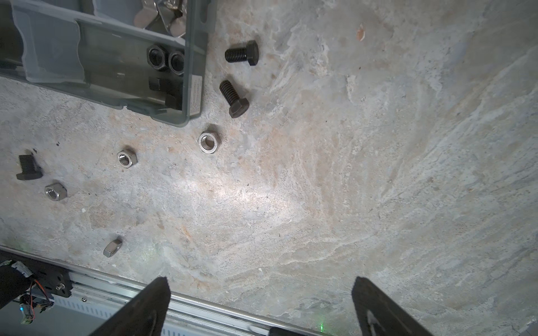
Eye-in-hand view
Query: Reading the scene right to left like a line of text, which comes first, the black screw at pixel (247, 54) or the silver nut at pixel (55, 190)? Format: JSON
Result: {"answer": "the black screw"}
Query: Which way would a fan aimed from the silver nut at pixel (55, 190) at the black screw at pixel (247, 54) push the air, right or left as seen by the camera? Format: JSON
Result: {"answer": "right"}
